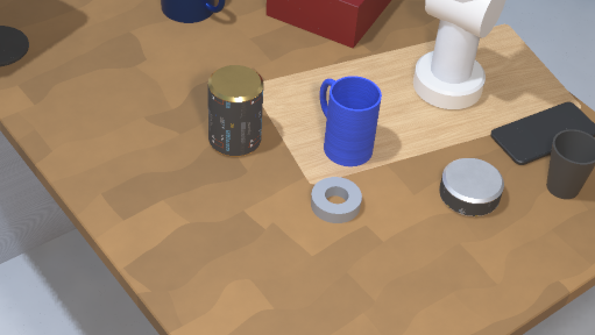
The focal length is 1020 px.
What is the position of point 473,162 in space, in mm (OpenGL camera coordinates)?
(242, 7, -1397)

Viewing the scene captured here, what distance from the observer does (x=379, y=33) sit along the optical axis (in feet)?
5.38

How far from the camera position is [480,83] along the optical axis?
1514 millimetres

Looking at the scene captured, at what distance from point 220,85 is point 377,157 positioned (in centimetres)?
24.8

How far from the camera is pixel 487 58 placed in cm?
161.1

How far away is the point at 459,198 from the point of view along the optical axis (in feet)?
4.44

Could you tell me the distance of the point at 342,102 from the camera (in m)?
1.43

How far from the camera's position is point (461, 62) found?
4.856 ft

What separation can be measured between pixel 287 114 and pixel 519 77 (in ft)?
1.25

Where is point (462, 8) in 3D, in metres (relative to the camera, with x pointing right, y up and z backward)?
(0.228, 0.219, -1.401)

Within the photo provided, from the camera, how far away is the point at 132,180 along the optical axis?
1.38 m

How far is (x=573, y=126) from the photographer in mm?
1500
